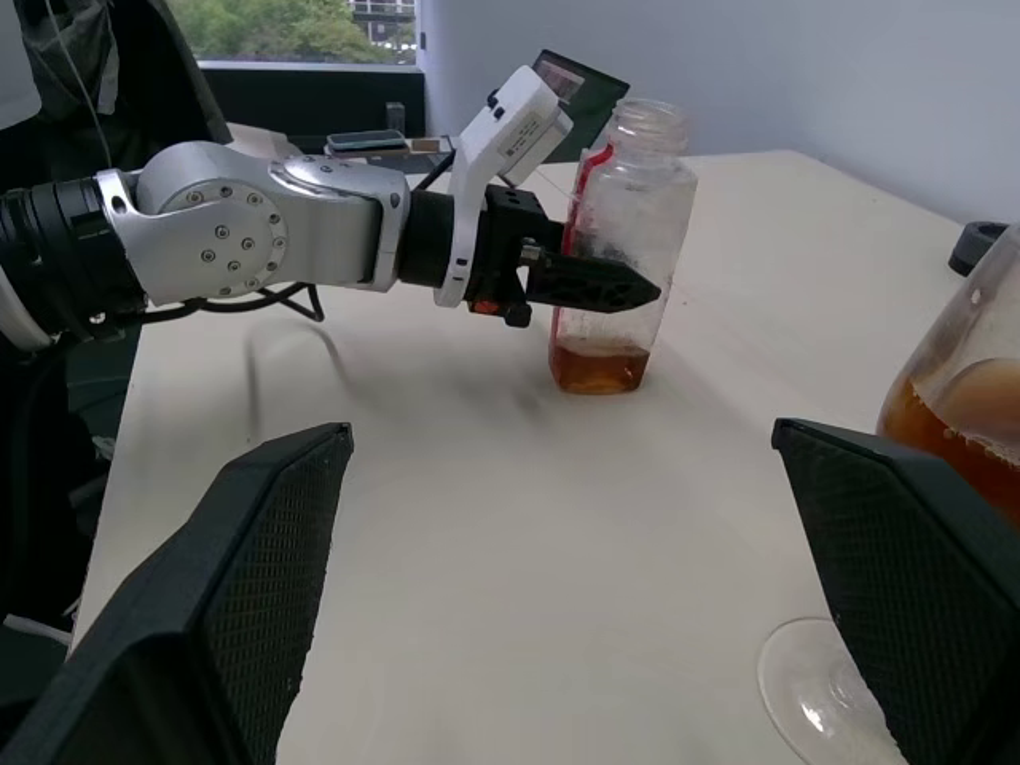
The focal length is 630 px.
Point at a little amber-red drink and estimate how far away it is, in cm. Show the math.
Position in the image: (604, 368)
Edges: (550, 364), (643, 371)
Size in the image = sqrt((643 - 550)**2 + (371 - 364)**2) = 93 px
True size ~ 5.5 cm
Depth = focal length * true size / size in the image = 630 * 5.5 / 93 = 37.3 cm
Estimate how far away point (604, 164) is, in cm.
31.9
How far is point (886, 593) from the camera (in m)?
0.075
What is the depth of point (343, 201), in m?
0.296
